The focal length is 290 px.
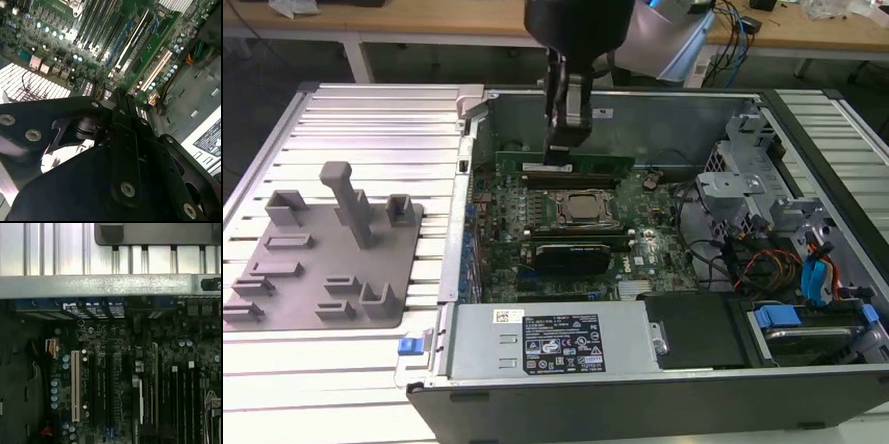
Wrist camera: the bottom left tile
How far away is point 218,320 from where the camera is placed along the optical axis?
0.353 m

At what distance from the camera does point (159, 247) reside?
38.0 centimetres

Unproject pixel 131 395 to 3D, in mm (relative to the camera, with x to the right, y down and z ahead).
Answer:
(27, 78, 357)

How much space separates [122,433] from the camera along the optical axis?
355mm

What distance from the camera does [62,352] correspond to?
36.4 cm

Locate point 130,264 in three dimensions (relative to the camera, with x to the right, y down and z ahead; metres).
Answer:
(0.027, -0.094, 0.383)

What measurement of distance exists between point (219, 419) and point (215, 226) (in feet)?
0.819

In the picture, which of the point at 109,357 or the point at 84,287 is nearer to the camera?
the point at 84,287

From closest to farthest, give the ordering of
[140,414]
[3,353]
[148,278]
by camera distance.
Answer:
[148,278], [3,353], [140,414]

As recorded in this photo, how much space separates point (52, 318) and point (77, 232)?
13.1 centimetres

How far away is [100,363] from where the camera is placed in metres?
0.361

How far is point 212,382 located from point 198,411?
40mm

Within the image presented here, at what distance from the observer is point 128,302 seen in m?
0.248

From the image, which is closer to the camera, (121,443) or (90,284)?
(90,284)

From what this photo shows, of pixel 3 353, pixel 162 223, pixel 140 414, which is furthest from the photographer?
pixel 162 223

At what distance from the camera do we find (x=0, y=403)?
24.5cm

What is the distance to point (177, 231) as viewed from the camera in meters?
0.374

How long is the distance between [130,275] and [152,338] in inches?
6.32

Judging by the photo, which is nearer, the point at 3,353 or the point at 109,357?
the point at 3,353

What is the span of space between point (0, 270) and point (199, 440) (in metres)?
0.341

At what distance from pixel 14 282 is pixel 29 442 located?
6.88 inches

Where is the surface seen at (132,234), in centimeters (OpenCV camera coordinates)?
(3.0, -13.2, 37.8)

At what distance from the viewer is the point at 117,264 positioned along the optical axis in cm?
38.5
